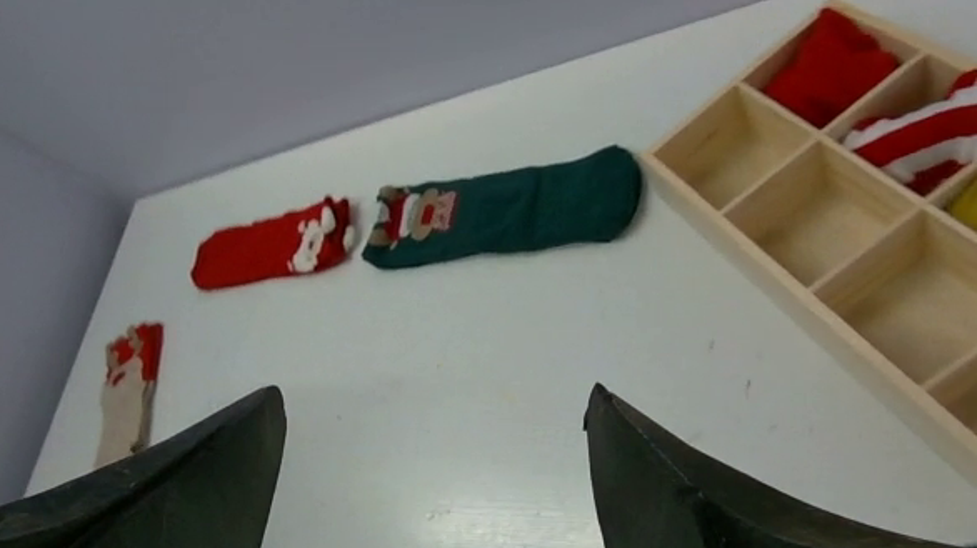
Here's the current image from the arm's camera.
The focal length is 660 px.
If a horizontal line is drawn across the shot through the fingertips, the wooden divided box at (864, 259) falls above it.
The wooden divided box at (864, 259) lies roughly 31.9cm from the fingertips.
